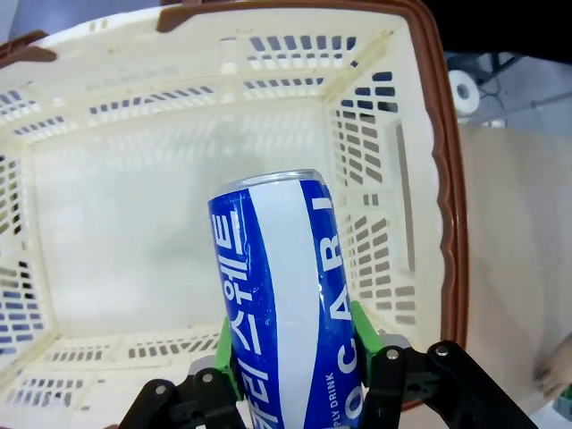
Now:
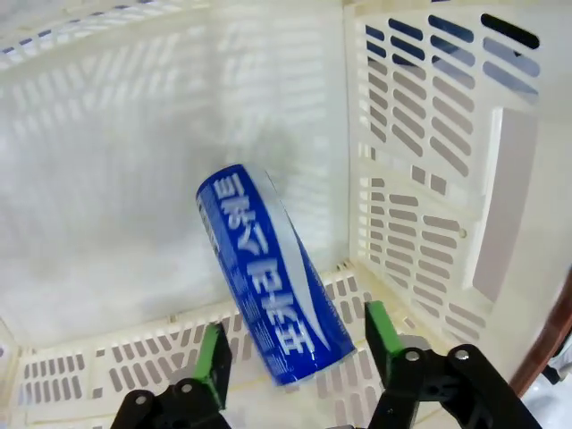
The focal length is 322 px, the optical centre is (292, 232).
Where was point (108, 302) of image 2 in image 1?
[144, 303]
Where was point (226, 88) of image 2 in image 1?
[243, 156]
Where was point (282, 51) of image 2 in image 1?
[280, 133]
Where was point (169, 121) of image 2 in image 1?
[206, 174]
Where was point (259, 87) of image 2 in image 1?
[265, 156]
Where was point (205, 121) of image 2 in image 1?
[229, 176]
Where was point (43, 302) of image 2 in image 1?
[93, 294]
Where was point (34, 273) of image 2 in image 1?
[94, 268]
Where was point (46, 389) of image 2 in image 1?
[73, 355]
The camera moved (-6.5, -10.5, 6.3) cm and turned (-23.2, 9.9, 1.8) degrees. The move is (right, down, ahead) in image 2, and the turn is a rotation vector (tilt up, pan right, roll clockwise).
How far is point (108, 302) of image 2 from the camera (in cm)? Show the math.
Same point in image 1: (144, 303)
Lens distortion: too large to triangulate
Depth ≈ 24.1 cm
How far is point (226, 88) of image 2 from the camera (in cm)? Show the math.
Same point in image 1: (243, 156)
Lens distortion: too large to triangulate
Depth ≈ 19.9 cm
